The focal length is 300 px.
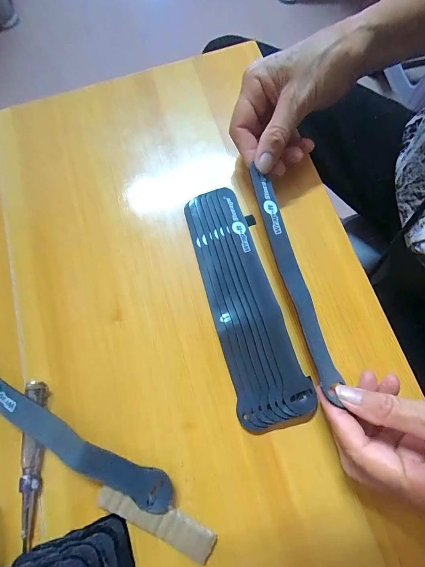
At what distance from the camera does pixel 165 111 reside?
325 mm

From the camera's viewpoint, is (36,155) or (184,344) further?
(36,155)

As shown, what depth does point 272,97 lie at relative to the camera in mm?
239

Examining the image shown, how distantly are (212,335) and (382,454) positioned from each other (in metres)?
0.14

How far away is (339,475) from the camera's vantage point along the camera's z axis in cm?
22.0

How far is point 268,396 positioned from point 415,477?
3.79 inches

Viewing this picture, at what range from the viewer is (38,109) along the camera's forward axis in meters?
0.31

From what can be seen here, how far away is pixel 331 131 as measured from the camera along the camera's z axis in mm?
397

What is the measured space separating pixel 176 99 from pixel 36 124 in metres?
0.15

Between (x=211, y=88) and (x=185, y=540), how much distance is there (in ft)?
1.36

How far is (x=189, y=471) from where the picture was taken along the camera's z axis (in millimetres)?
223

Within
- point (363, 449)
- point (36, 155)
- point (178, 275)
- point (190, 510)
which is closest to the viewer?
point (363, 449)

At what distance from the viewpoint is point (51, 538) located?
0.20 meters

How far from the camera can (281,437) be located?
0.746ft

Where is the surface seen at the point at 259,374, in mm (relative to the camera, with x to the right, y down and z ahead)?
(37, 71, 235)

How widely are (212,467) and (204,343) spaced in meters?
0.09

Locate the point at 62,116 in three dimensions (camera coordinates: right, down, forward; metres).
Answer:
(-0.157, -0.175, 0.310)

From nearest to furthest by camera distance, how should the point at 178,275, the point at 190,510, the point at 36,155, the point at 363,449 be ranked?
the point at 363,449, the point at 190,510, the point at 178,275, the point at 36,155

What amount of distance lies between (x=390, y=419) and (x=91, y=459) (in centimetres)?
20.3

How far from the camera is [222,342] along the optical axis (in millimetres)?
250

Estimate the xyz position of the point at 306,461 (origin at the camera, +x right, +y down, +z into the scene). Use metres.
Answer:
(0.070, 0.132, 0.223)

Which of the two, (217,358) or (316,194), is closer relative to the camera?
(217,358)

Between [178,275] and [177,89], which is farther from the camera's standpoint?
[177,89]
